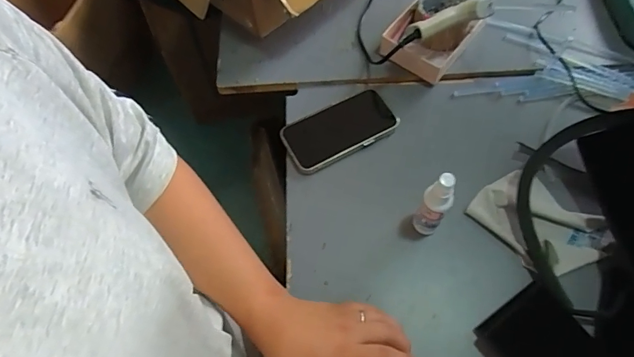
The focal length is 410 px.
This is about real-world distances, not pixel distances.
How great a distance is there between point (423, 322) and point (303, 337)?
0.466 feet

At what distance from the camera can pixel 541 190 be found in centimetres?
49.0

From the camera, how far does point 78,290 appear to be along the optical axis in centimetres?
21.7

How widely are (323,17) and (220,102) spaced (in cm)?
66.2

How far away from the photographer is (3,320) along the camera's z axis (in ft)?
0.66

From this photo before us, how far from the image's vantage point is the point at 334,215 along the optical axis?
0.51m

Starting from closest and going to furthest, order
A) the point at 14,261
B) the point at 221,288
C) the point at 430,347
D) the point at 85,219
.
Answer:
the point at 14,261 < the point at 85,219 < the point at 221,288 < the point at 430,347

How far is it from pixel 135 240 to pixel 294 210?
0.27 meters

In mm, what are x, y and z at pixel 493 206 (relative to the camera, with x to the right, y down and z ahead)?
(217, 34, 488)

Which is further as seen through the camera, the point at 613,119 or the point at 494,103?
the point at 494,103

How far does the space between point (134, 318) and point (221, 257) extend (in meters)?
0.15

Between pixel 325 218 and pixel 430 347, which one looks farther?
pixel 325 218

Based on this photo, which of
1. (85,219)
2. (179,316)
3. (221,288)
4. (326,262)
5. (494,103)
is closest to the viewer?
(85,219)

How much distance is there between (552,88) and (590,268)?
0.26 metres

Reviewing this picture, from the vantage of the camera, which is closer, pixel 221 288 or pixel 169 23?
pixel 221 288

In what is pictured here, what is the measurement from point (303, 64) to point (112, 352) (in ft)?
1.58

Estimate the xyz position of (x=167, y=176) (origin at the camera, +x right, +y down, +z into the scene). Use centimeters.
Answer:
(-13.3, -0.2, 38.5)

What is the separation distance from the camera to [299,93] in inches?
23.04

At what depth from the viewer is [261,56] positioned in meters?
0.62

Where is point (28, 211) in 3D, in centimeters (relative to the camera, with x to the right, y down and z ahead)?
(-13.8, 1.6, 21.2)

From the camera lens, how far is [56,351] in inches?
8.27

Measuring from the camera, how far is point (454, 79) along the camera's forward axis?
590 millimetres

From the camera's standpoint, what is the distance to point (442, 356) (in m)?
0.43
